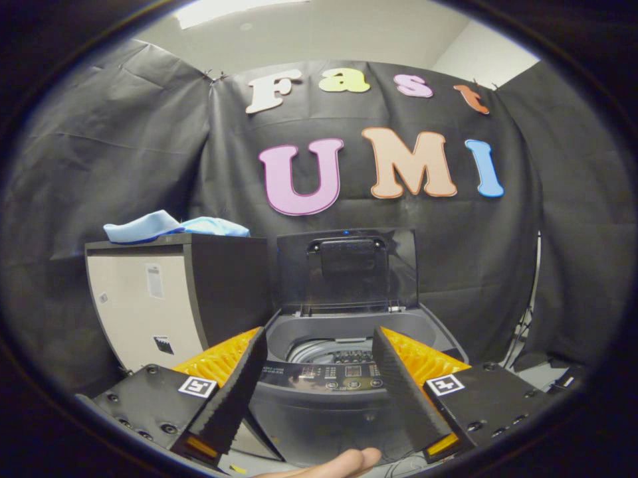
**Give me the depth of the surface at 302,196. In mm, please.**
Its depth is about 752 millimeters.

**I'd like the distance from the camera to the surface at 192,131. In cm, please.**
The depth is 75.0 centimeters.

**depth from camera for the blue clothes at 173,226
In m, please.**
Somewhere near 0.271 meters.

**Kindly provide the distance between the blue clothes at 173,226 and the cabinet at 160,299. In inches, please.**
Approximately 5.0 inches.

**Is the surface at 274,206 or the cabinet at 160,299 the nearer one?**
The cabinet at 160,299 is closest.

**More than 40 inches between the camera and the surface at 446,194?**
No

